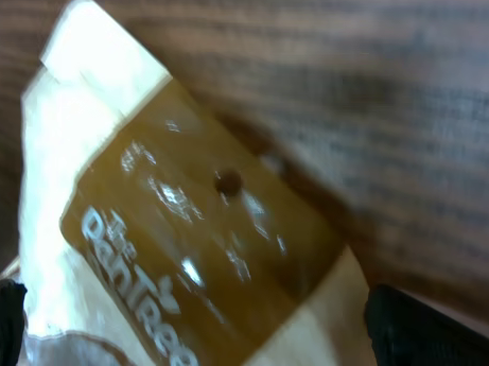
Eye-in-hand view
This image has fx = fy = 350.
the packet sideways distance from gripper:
Left 0.4 centimeters.
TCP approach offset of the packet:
0.7 centimeters.
